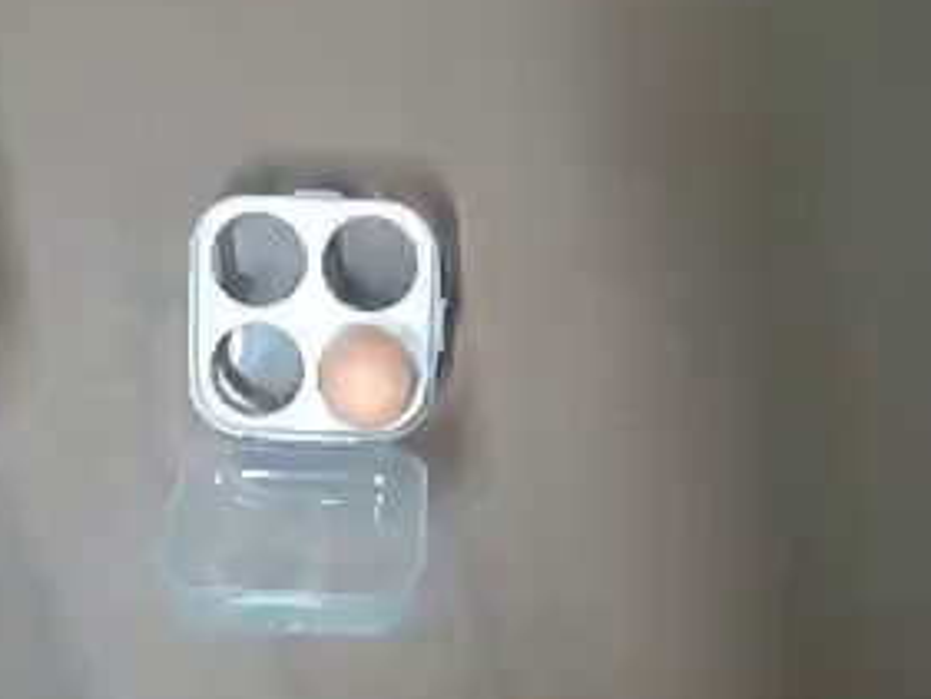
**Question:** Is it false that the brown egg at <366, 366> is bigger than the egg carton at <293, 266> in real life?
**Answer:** Yes

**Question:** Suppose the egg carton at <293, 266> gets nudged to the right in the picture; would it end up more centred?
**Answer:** Yes

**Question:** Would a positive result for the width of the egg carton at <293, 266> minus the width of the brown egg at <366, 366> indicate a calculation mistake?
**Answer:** No

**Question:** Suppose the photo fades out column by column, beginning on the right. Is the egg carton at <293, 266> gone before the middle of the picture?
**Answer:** No

